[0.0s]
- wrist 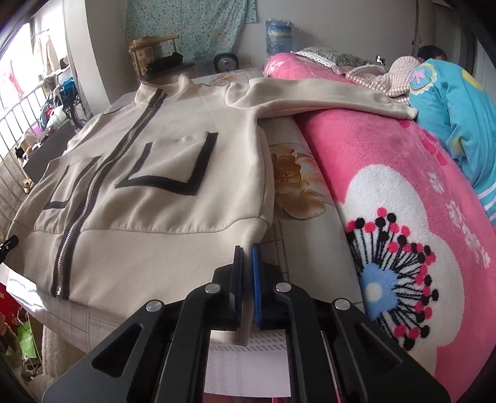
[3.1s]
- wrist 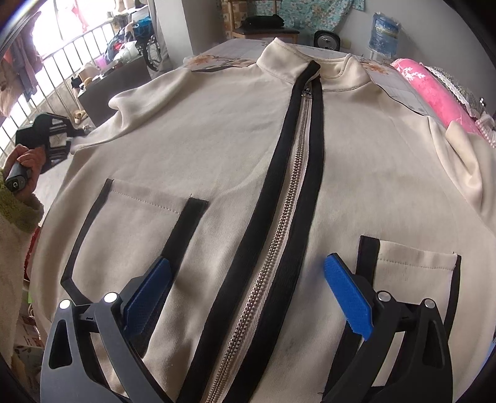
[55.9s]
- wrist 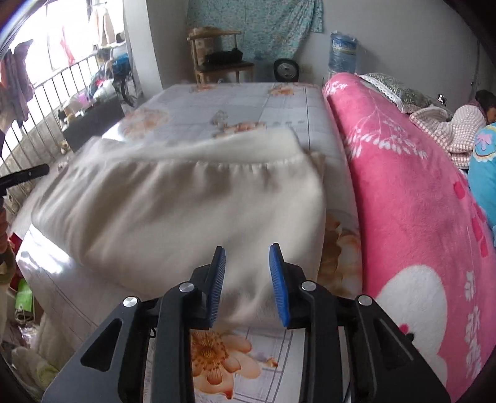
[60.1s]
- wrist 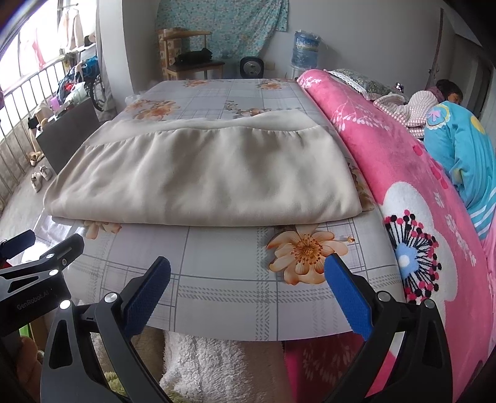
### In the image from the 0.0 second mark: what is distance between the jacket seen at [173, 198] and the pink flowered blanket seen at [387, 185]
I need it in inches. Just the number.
8.9

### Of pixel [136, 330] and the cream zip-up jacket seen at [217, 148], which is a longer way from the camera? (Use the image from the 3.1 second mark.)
cream zip-up jacket seen at [217, 148]

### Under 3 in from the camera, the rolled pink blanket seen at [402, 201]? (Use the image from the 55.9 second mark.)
no

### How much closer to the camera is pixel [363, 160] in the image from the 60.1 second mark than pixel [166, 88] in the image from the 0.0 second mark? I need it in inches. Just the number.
4.7

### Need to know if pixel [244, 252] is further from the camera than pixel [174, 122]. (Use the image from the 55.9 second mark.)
no

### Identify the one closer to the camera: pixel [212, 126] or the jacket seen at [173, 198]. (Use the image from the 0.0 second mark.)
jacket seen at [173, 198]

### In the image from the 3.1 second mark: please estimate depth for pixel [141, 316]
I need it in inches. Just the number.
2.6

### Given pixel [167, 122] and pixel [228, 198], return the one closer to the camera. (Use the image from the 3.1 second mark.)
pixel [228, 198]

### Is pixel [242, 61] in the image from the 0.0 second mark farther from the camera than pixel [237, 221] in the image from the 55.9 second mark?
yes

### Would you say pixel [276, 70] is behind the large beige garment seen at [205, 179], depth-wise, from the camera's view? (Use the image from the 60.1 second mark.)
yes

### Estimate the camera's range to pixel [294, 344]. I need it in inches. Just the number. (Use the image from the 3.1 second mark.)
3.3

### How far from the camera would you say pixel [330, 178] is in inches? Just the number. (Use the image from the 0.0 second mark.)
8.0

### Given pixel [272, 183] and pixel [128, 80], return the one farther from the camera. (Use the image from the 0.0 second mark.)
pixel [128, 80]

